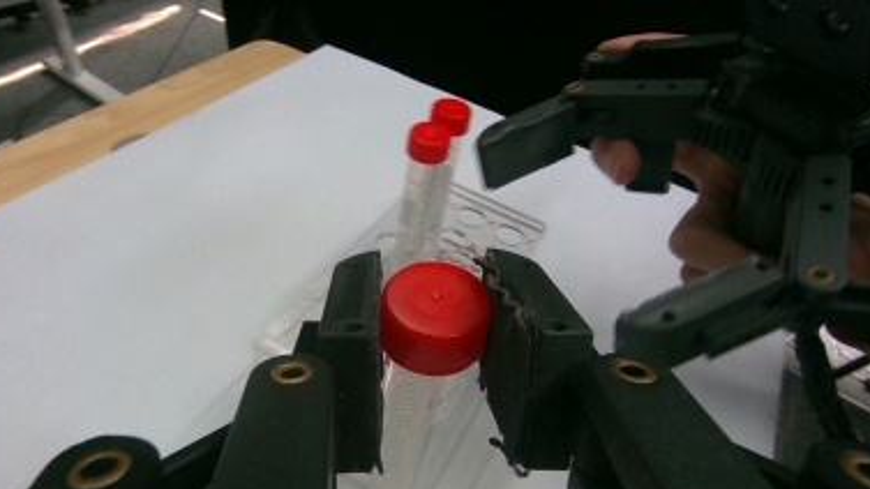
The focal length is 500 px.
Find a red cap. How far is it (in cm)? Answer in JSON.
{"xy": [435, 296], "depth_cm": 8.6}
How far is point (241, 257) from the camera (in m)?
0.342
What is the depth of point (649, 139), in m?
0.187
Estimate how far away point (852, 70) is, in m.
0.147
